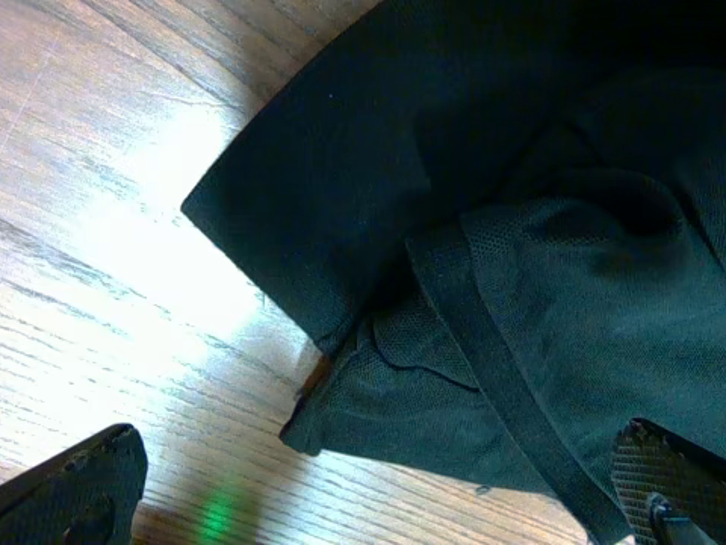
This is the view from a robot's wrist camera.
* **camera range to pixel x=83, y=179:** 156 millimetres
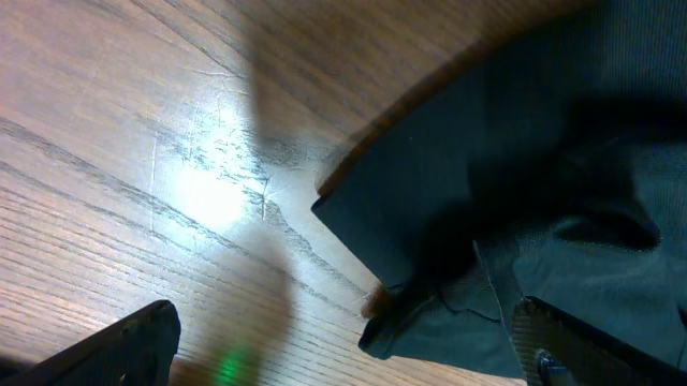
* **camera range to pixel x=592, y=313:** 198 millimetres
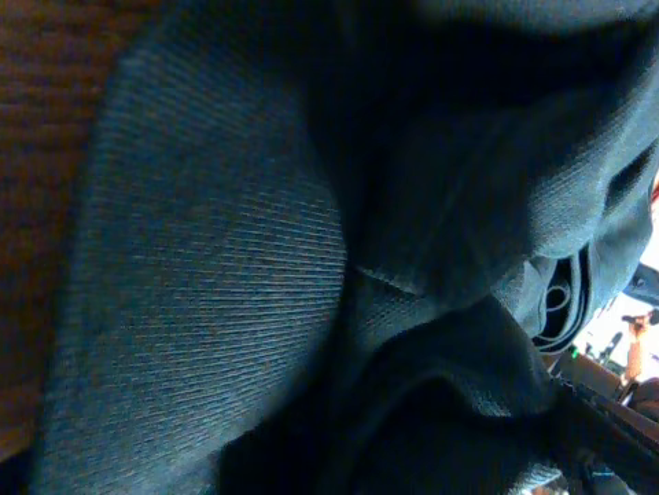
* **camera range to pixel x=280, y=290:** 78 millimetres
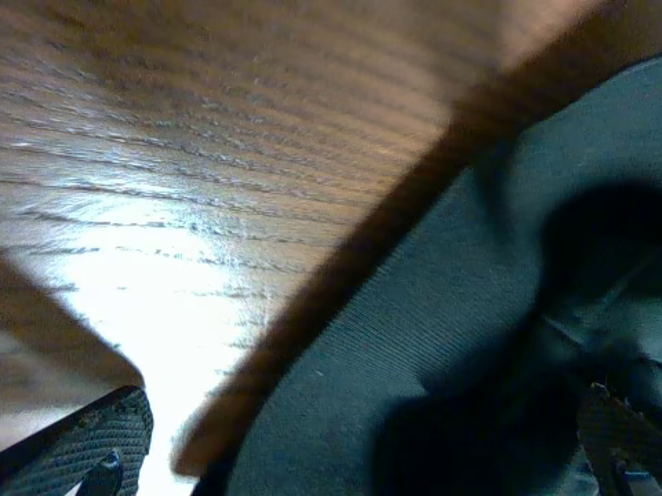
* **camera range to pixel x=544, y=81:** 111 millimetres
